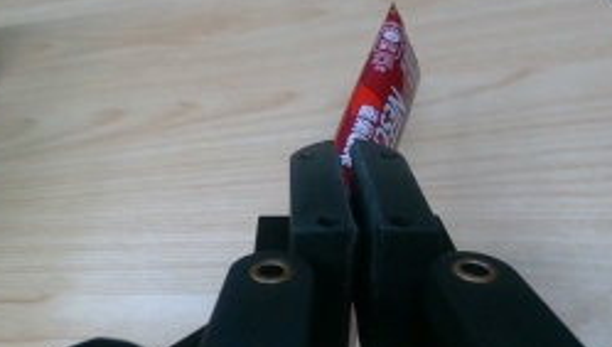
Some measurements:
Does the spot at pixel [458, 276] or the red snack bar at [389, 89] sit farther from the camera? Of the spot at pixel [458, 276] and the red snack bar at [389, 89], the one sitting further away is the red snack bar at [389, 89].
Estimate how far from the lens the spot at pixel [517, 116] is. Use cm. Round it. The range from the camera to the spot at pixel [517, 116] is 21 cm.
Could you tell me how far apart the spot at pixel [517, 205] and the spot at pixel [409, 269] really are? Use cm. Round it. The distance separating the spot at pixel [517, 205] and the spot at pixel [409, 269] is roughly 12 cm.
